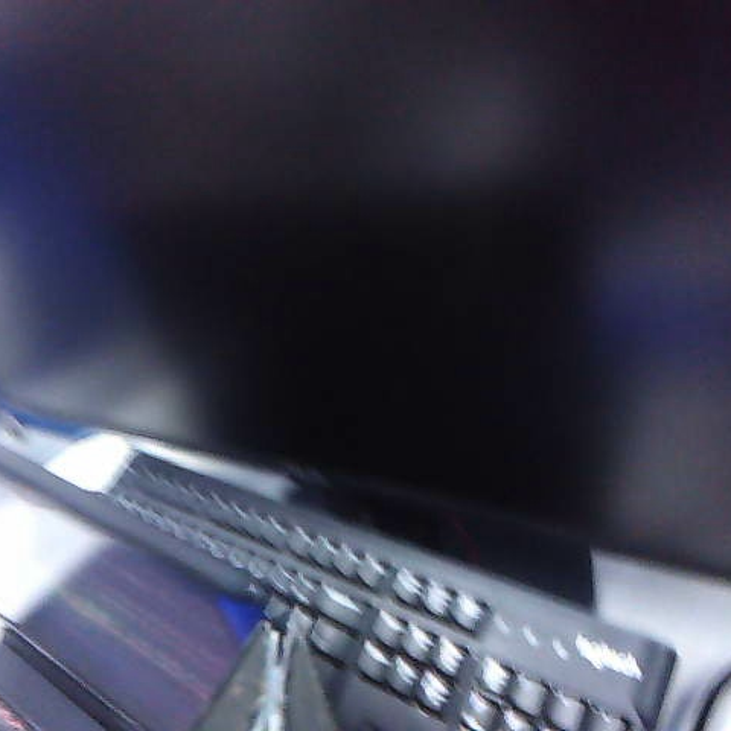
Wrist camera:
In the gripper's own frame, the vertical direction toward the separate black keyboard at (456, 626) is down.
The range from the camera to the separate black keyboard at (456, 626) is 0.384 m.
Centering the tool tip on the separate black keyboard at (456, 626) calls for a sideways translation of 0.068 m to the right.
